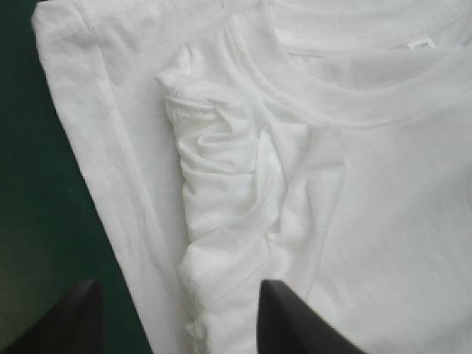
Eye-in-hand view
<question>Move the jaws to point at the collar at (x=346, y=90): how far each way?
1: left 9.8 centimeters; up 3.5 centimeters
2: right 9.8 centimeters; down 3.5 centimeters
3: left 9.8 centimeters; down 3.5 centimeters
4: right 9.8 centimeters; up 3.5 centimeters</question>
<answer>4</answer>
<question>Approach-axis distance from fingertips to the collar at (x=346, y=90), please.
1: 39.2 centimeters
2: 16.7 centimeters
3: 25.6 centimeters</question>
<answer>2</answer>
